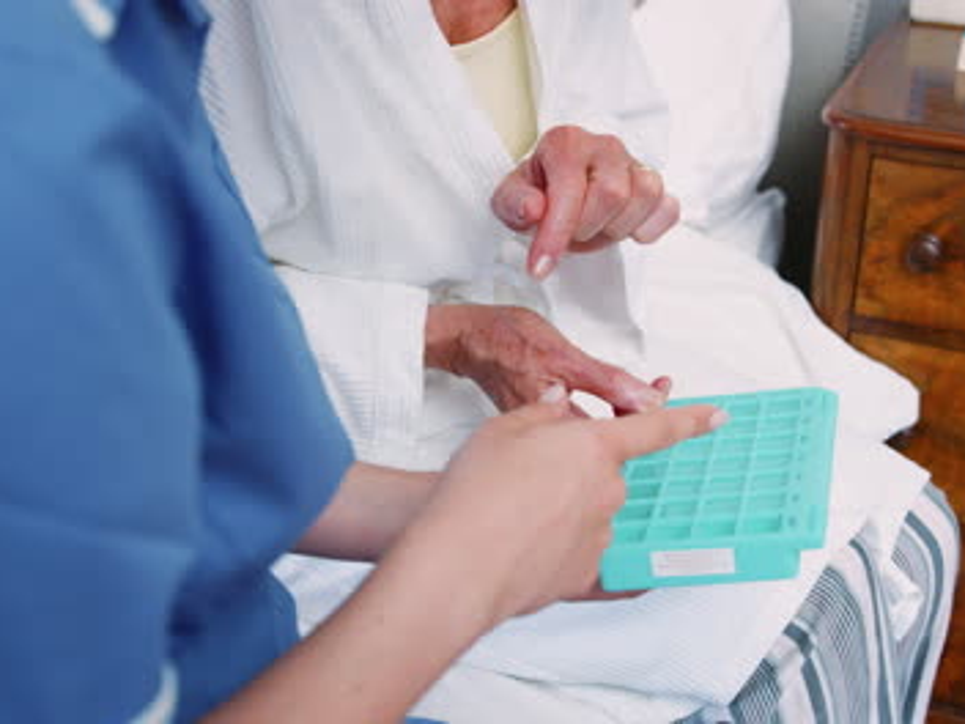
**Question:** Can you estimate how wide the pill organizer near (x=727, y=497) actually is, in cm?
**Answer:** 13.4 centimeters

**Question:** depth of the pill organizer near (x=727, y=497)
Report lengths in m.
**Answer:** 1.241 meters

